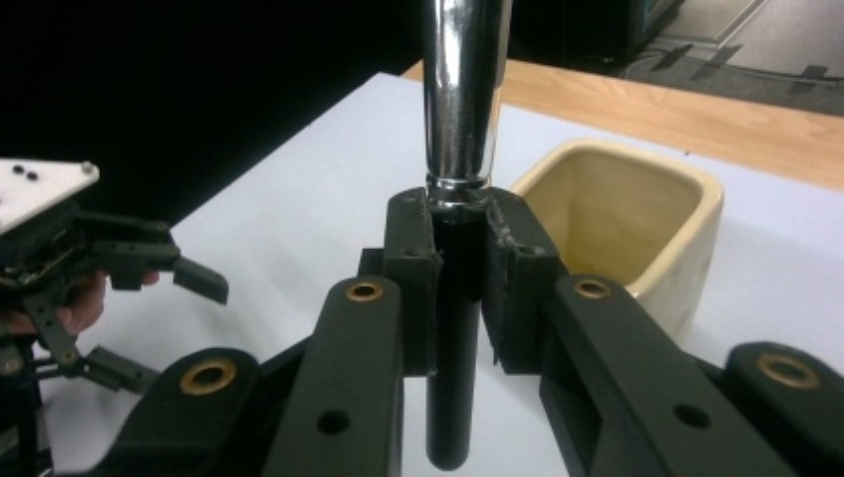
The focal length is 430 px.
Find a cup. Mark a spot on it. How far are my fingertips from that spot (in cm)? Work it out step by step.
Where the fingertips would meet: pixel (455, 263), depth ≈ 11.2 cm
Cup: pixel (637, 213), depth ≈ 22.7 cm
Ahead = object depth − fingertip depth = 22.7 − 11.2 = 11.5 cm
Right of the fingertips ≈ 10.5 cm
Down from the fingertips ≈ -1.9 cm
Total distance = √(ahead² + right² + down²) = √(11.5² + 10.5² + (-1.9)²) = 15.7 cm
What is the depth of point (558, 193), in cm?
23.5
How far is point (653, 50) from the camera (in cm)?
163.2
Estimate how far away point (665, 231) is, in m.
0.221
